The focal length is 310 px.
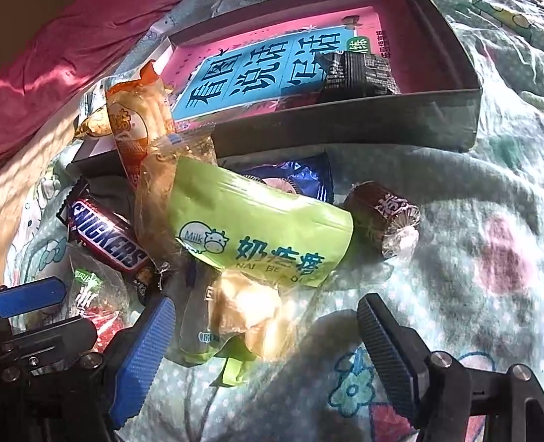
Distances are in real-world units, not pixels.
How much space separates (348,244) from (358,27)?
0.218 meters

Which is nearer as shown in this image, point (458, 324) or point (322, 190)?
point (458, 324)

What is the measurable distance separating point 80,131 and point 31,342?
0.181 m

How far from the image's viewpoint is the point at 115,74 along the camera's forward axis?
41.2 centimetres

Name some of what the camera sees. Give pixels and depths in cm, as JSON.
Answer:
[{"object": "blue packet", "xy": [300, 173], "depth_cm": 15.2}, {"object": "pink blanket", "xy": [83, 44], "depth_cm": 50.8}, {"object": "brown-wrapped sweet", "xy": [389, 218], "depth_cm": 11.9}, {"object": "green milk-snack bag", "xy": [261, 238], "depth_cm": 11.7}]

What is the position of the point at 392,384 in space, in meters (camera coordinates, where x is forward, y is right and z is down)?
(0.078, 0.036, 0.049)

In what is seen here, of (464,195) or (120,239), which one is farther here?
(120,239)

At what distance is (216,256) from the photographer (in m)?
0.119

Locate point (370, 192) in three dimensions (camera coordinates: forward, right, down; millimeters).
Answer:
(132, 44, -13)

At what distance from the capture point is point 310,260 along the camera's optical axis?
12.6 cm

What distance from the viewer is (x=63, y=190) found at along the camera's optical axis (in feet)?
0.776

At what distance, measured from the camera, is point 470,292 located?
0.338 ft

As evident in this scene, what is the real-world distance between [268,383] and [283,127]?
0.125 m

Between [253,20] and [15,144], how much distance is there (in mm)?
598

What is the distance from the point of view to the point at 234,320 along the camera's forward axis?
115mm

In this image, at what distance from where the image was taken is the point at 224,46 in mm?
305

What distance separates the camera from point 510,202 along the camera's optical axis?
4.32 inches

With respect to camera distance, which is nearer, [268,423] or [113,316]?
[268,423]
